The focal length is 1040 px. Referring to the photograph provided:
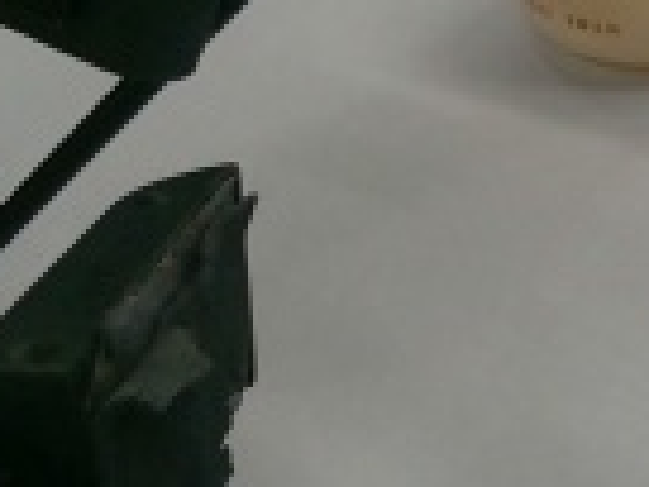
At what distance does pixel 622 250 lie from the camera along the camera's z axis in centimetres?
25.2

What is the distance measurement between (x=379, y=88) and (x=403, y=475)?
150 mm

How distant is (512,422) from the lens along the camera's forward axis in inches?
9.01

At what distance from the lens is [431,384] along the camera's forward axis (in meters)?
0.25

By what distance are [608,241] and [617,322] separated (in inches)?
1.05

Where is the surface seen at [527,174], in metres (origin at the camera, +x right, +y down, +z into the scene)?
(0.057, -0.019, 0.286)

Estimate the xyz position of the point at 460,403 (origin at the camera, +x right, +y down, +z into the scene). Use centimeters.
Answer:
(3.2, 3.7, 23.9)

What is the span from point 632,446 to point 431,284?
7.4cm

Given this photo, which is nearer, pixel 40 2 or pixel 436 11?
pixel 40 2

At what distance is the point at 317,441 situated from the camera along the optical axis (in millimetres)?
246

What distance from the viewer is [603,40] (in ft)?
0.94

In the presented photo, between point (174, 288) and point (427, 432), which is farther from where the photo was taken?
point (427, 432)

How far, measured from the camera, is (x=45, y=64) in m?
0.43

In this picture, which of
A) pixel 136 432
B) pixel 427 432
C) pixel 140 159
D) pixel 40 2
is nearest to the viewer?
pixel 136 432

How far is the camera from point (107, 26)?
16.2 cm

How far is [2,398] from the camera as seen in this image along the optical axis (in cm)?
7.2

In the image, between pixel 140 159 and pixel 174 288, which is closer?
pixel 174 288

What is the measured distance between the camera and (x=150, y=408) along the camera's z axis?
0.08 metres

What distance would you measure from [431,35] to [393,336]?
135mm

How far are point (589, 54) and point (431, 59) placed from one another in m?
0.06

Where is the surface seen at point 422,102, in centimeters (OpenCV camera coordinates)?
(3.2, -4.5, 32.7)

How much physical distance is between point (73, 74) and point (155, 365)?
352mm

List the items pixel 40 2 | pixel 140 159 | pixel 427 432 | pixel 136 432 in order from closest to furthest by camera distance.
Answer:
pixel 136 432, pixel 40 2, pixel 427 432, pixel 140 159
